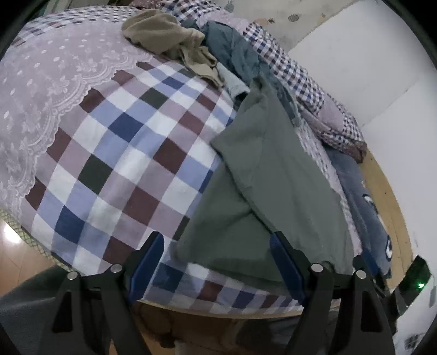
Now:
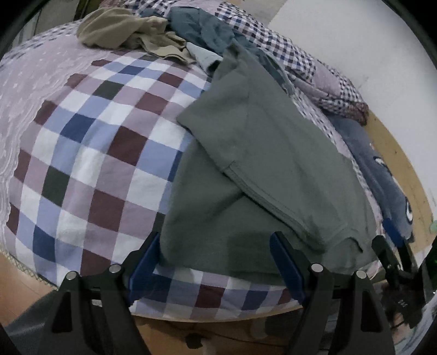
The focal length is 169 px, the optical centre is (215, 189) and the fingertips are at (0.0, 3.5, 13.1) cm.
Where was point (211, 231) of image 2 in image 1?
[222, 237]
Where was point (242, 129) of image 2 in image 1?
[258, 160]
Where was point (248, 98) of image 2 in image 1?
[265, 133]
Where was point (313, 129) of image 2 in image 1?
[312, 166]
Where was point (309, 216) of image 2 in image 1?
[296, 239]
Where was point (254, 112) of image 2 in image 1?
[267, 146]
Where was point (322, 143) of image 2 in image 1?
[316, 178]
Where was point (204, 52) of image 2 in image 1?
[234, 78]
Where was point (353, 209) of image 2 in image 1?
[334, 239]
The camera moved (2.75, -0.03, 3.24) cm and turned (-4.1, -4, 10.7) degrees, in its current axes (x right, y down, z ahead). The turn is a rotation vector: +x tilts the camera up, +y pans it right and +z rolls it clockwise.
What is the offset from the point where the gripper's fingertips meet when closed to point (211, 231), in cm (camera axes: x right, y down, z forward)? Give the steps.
In image 1: (222, 237)
Lens distortion: small
Without the rotation = (222, 237) rotated by (4.1, 4, -10.7) degrees = (241, 221)
Disparity in x = 241 - 211 = 30 px
Pixels from centre = 241 - 215 = 26 px
Depth = (focal length * move right - pixels from centre * move ahead) / disparity = (169 * 2.75 - 26 * 3.24) / 30 = (464.75 - 84.24) / 30 = 380.51 / 30 = 12.7 cm
Right of the camera = (x - centre x) * depth / focal length = (211 - 215) * 12.7 / 169 = -0.3 cm
Down from the camera = (y - centre y) * depth / focal length = (231 - 189) * 12.7 / 169 = 3.2 cm
Offset = (right, down, depth) - fingertips = (-0.3, 3.2, 12.7) - (0.0, 3.5, 13.1) = (-0.3, -0.3, -0.4) cm
If I closed now, would that point be between the fingertips? yes
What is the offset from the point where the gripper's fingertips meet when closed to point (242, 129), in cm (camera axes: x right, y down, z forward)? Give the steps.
In image 1: (258, 160)
Lens distortion: small
Without the rotation = (258, 160) rotated by (4.1, 4, -10.7) degrees = (264, 138)
Disparity in x = 264 - 242 = 22 px
Pixels from centre = 264 - 215 = 49 px
Depth = (focal length * move right - pixels from centre * move ahead) / disparity = (169 * 2.75 - 49 * 3.24) / 22 = (464.75 - 158.76) / 22 = 305.99 / 22 = 13.9 cm
Right of the camera ~ 2.4 cm
Down from the camera ~ -5.2 cm
Offset = (right, down, depth) - fingertips = (2.4, -5.2, 13.9) - (0.0, 3.5, 13.1) = (2.4, -8.7, 0.8) cm
If I closed now, would that point be between the fingertips? no
